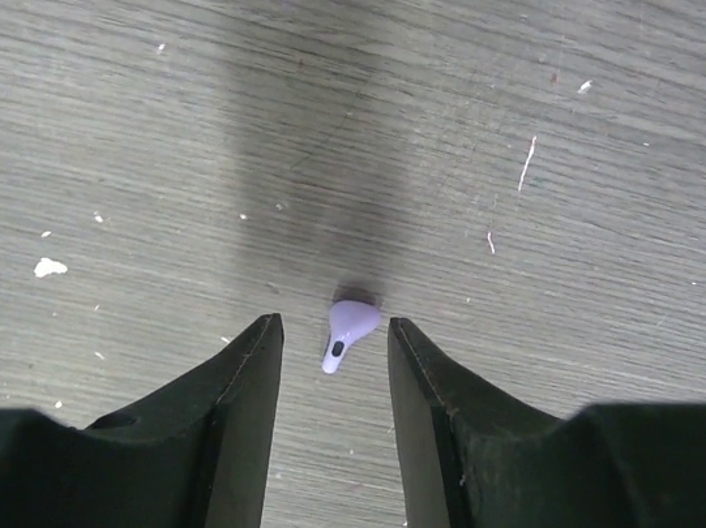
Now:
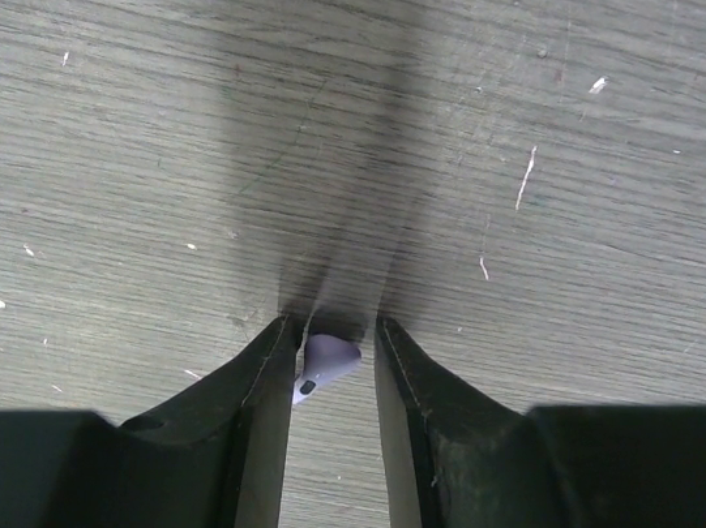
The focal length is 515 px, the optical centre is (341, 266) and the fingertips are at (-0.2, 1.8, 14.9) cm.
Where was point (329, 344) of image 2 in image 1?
[355, 309]
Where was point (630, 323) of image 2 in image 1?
[612, 297]
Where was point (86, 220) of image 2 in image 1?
[154, 190]
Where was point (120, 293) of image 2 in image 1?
[174, 260]
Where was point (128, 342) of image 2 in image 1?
[173, 308]
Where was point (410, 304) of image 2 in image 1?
[427, 275]
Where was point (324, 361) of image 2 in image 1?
[349, 326]
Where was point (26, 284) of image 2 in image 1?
[90, 250]
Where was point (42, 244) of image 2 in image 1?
[111, 212]
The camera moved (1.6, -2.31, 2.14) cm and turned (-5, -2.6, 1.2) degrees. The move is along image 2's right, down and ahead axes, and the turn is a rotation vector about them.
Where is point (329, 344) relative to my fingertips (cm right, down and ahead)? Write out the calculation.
Same point in image 1: (355, 309)
Lens distortion: small
Without the rotation = (355, 309) rotated by (5, 2.6, -1.2) degrees = (379, 263)
Parallax in y = 263 - 344 = -81 px
Pixels from centre = 263 - 266 = -3 px
Depth = (focal length * move down - pixels from centre * move ahead) / parallax = (515 * (-2.31) - (-3) * 2.14) / (-81) = (-1189.65 - (-6.42)) / (-81) = -1183.23 / (-81) = 14.6 cm
Right of the camera = (x - centre x) * depth / focal length = (329 - 341) * 14.6 / 515 = -0.3 cm
Down from the camera = (y - centre y) * depth / focal length = (344 - 266) * 14.6 / 515 = 2.2 cm
From the fingertips = (right, down, depth) - fingertips = (-0.3, 2.2, 14.6) - (-0.2, 1.8, 14.9) = (-0.1, 0.4, -0.3) cm
Is that point where the fingertips would close? yes
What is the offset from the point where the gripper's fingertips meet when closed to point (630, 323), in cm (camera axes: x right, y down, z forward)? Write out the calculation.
Same point in image 1: (612, 297)
Lens distortion: small
Without the rotation = (612, 297) rotated by (5, 2.6, -1.2) degrees = (642, 246)
Parallax in y = 246 - 323 = -77 px
Pixels from centre = 246 - 266 = -20 px
Depth = (focal length * move down - pixels from centre * move ahead) / parallax = (515 * (-2.31) - (-20) * 2.14) / (-77) = (-1189.65 - (-42.8)) / (-77) = -1146.85 / (-77) = 14.9 cm
Right of the camera = (x - centre x) * depth / focal length = (630 - 341) * 14.9 / 515 = 8.4 cm
Down from the camera = (y - centre y) * depth / focal length = (323 - 266) * 14.9 / 515 = 1.6 cm
From the fingertips = (right, down, depth) - fingertips = (8.4, 1.6, 14.9) - (-0.2, 1.8, 14.9) = (8.6, -0.2, 0.0) cm
Is that point where the fingertips would close? no
